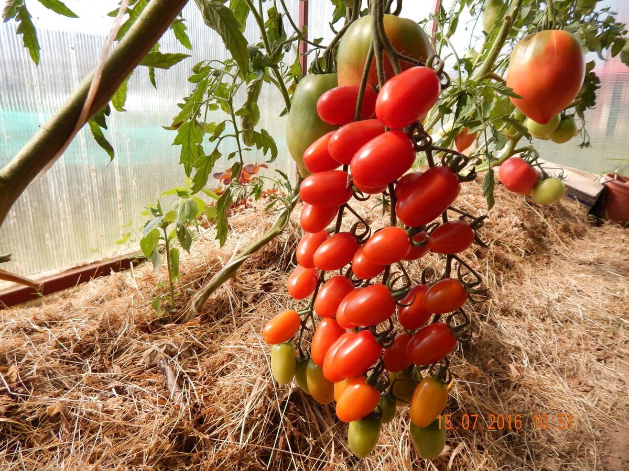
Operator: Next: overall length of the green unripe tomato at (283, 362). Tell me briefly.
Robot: Best guess, 0.034 metres.
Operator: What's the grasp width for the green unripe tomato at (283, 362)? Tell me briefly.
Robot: Looks like 0.019 metres.
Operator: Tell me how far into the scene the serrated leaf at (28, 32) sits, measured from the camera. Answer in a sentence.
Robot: The depth is 0.361 metres.
